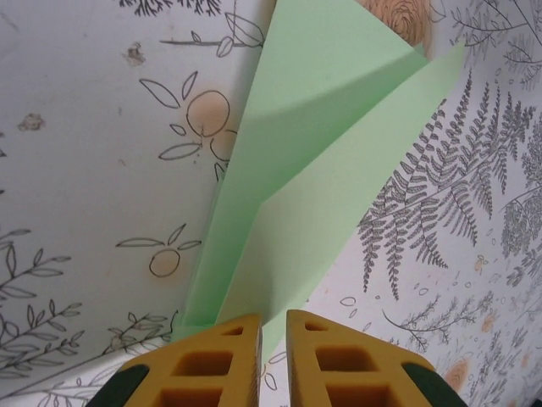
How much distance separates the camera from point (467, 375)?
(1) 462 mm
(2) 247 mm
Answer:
(2)
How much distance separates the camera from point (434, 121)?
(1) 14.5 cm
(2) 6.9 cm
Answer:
(1)
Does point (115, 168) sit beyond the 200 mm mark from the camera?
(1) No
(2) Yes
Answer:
(1)
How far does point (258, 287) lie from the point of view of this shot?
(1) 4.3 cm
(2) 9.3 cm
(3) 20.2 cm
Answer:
(2)
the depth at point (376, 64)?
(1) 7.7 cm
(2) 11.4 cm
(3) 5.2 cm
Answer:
(2)
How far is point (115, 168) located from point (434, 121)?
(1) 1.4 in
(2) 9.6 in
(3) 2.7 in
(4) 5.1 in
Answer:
(4)
